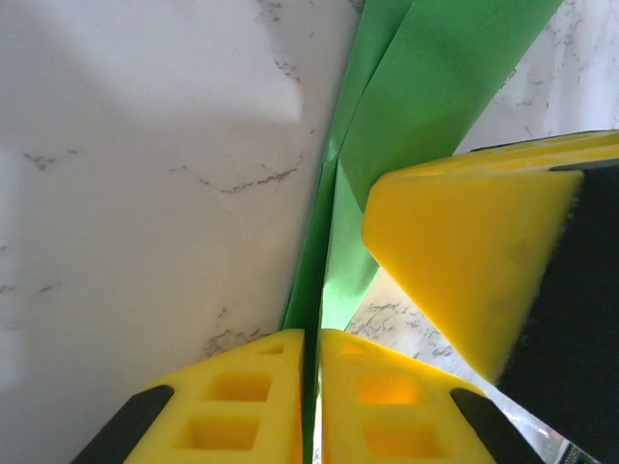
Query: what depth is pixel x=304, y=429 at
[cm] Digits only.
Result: 9.2
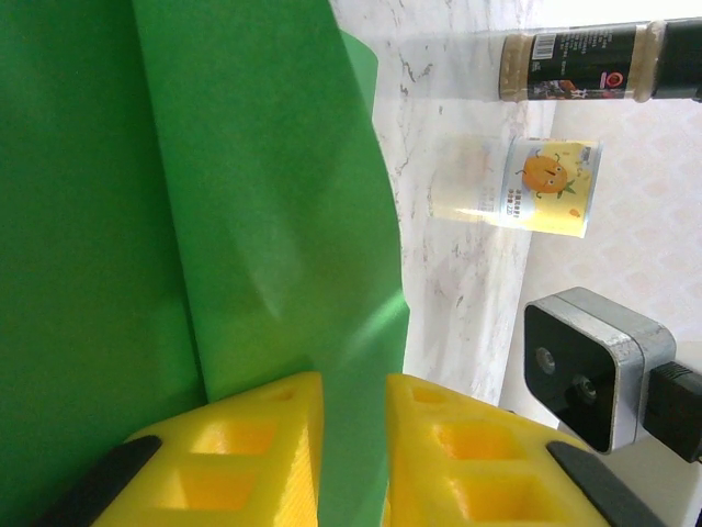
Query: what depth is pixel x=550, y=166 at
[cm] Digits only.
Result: 31.1
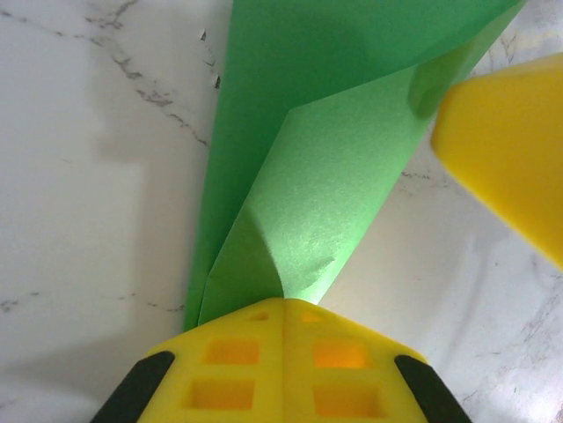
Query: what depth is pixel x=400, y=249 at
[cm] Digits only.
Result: 12.1
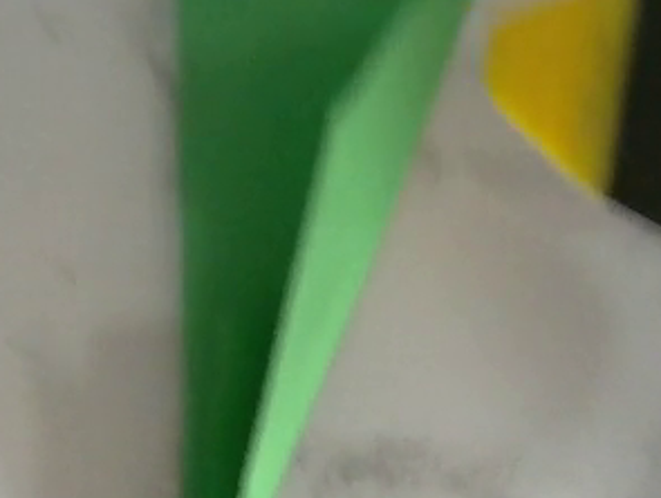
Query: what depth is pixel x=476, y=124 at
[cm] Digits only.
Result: 24.0
